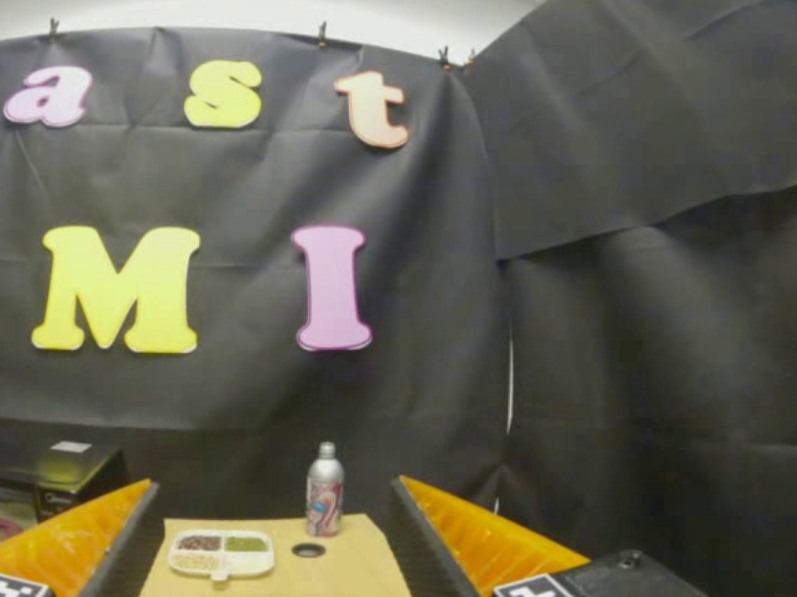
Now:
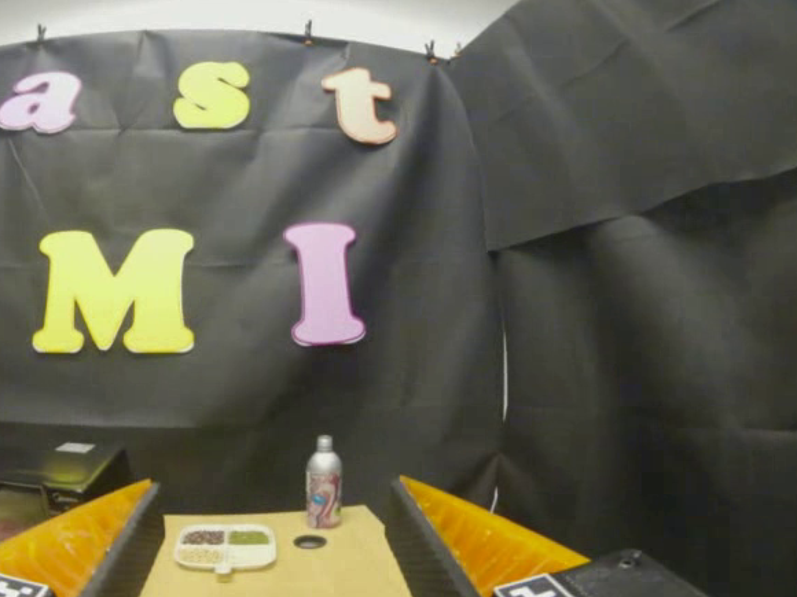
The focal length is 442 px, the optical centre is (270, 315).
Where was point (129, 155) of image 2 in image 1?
[138, 152]
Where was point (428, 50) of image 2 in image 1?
[441, 55]
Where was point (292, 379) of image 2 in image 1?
[295, 384]
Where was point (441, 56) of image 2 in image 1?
[455, 62]
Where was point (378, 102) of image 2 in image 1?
[391, 106]
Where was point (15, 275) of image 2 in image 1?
[17, 268]
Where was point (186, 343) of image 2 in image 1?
[188, 344]
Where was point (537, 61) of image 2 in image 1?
[552, 68]
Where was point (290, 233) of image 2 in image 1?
[298, 236]
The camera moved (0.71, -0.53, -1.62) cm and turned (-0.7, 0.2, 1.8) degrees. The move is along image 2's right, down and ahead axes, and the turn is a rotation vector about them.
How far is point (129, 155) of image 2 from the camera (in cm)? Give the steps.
Same point in image 1: (138, 152)
Lens distortion: too large to triangulate
Depth ≈ 92.1 cm
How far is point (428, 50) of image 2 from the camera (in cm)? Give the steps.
Same point in image 1: (441, 55)
Lens distortion: too large to triangulate
Depth ≈ 104.6 cm
